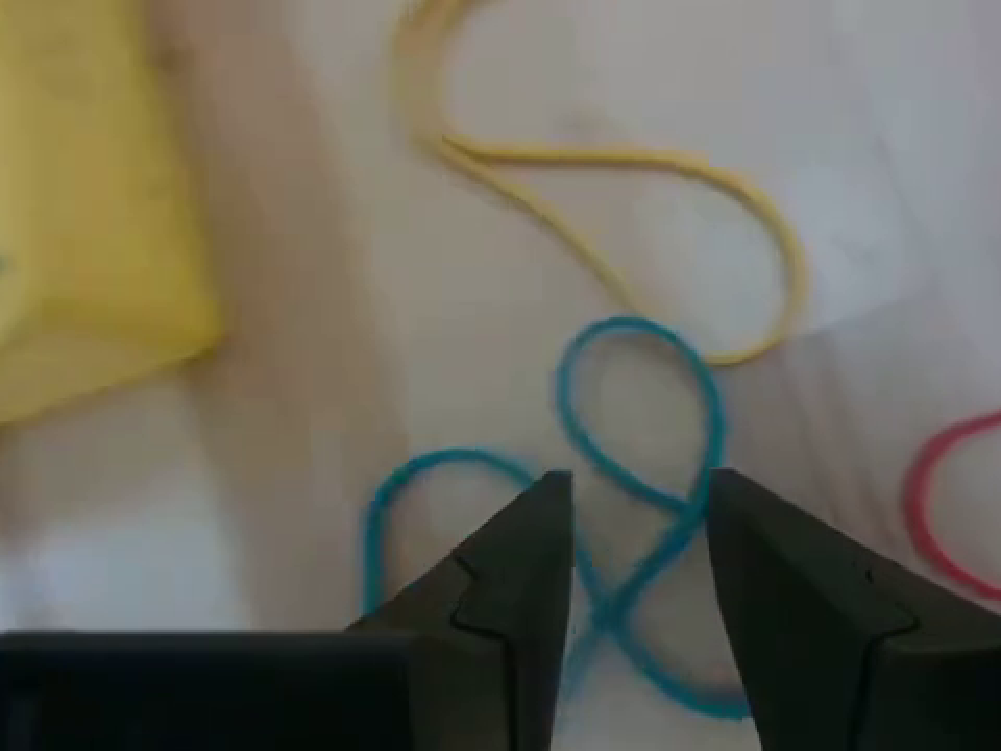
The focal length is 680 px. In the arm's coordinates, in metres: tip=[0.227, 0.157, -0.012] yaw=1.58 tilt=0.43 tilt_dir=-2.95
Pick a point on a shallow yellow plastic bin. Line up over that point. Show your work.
Shallow yellow plastic bin: at (49, 188)
Spot straight below the gripper: (643, 493)
Offset right in the image ≈ -0.066 m
Offset up in the image ≈ 0.038 m
Image right, in the arm's axes = (cos(yaw), sin(yaw)) = (cos(1.58), sin(1.58)) = (-0.009, 1.000)
Image up, in the arm's axes = (-sin(yaw), cos(yaw)) = (-1.000, -0.009)
Move = offset right · image right + offset up · image up = -0.066 · (-0.009, 1.000) + 0.038 · (-1.000, -0.009) = (-0.037, -0.066) m
New position = tip + move = (0.227, 0.157) + (-0.037, -0.066) = (0.190, 0.091) m
Length of the move = √((-0.037)² + (-0.066)²) = 0.076 m
Lined up to begin with (within 0.02 m)? 0.076 ≥ 0.02, so no
